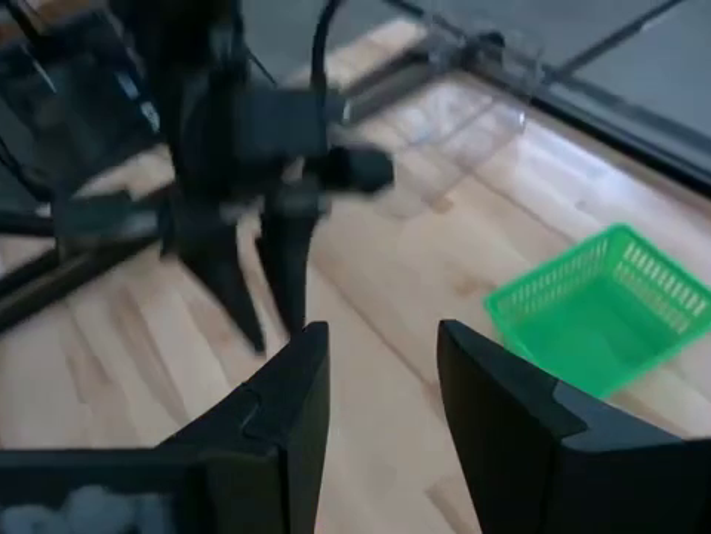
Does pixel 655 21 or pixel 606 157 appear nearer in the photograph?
pixel 606 157

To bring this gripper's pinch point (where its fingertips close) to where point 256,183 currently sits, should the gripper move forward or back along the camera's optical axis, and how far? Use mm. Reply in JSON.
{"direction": "forward", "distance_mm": 141}

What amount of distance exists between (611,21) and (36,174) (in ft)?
8.129

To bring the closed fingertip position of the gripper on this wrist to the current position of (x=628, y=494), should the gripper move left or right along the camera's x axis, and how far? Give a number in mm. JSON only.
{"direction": "right", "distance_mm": 18}

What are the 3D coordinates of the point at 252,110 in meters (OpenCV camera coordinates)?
(-0.044, -0.067, 0.204)

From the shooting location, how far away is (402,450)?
15.53 inches

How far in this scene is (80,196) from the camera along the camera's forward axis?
8.36 inches

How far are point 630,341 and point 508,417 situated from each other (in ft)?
1.327

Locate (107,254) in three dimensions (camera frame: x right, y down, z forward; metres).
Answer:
(-0.295, -0.015, 0.566)

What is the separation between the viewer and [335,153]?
0.285 meters

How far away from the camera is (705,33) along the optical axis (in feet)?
6.777

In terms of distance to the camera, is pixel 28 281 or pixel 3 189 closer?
pixel 28 281

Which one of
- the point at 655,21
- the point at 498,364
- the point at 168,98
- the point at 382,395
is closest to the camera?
the point at 498,364

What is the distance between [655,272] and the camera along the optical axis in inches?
16.06

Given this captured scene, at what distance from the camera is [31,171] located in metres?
1.494

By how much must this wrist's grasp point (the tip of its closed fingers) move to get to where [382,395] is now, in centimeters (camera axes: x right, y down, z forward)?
(1.5, 9.5, 31.6)

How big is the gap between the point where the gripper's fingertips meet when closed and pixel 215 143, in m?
0.159

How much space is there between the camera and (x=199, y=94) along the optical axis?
236 mm

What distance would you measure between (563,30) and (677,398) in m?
2.359

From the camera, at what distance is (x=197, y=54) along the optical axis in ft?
0.779

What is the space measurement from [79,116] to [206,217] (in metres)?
2.187

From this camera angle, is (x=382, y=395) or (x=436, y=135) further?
(x=436, y=135)

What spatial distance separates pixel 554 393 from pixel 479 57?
0.705 meters

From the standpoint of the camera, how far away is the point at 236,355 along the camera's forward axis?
475mm

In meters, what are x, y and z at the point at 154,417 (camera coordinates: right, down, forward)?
(-0.188, 0.141, 0.448)

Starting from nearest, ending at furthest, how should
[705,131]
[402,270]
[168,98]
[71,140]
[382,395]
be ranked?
[168,98], [382,395], [402,270], [705,131], [71,140]

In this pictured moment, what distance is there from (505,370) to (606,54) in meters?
2.472
